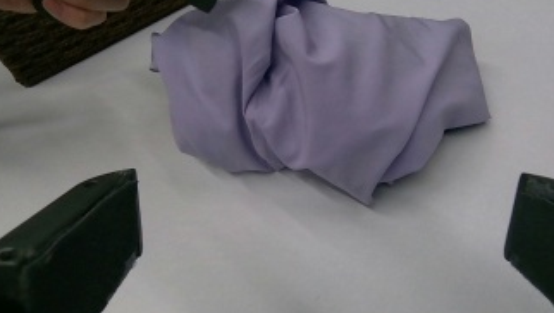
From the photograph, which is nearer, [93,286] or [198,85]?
[93,286]

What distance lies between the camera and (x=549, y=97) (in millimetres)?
229

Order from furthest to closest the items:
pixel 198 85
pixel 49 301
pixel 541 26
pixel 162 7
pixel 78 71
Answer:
pixel 162 7
pixel 78 71
pixel 541 26
pixel 198 85
pixel 49 301

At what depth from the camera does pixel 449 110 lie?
0.672ft

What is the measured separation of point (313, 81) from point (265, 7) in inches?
2.02

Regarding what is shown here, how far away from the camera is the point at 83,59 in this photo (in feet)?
1.28

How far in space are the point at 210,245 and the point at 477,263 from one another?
0.440ft

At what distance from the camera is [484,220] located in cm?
18.3

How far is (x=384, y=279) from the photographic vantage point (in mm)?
173

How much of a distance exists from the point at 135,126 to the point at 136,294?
0.473 feet

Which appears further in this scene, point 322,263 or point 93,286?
point 322,263

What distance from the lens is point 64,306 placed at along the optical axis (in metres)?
0.06

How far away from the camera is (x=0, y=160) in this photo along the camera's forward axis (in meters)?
0.30

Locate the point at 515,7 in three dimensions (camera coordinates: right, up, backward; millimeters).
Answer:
(198, 124, -303)

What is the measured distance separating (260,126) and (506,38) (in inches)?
8.48

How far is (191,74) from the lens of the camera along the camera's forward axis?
0.21 meters

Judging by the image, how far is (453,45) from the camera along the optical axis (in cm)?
21.5

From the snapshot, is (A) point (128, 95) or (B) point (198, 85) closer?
(B) point (198, 85)

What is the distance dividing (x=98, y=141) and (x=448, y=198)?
250 millimetres

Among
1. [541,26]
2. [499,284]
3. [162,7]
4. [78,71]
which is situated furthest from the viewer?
[162,7]

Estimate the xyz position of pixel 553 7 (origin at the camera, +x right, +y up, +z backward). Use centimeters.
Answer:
(22.3, 12.0, -29.4)

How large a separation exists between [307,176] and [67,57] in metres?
0.30

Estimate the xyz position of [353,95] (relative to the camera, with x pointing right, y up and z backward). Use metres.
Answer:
(0.038, 0.030, -0.185)
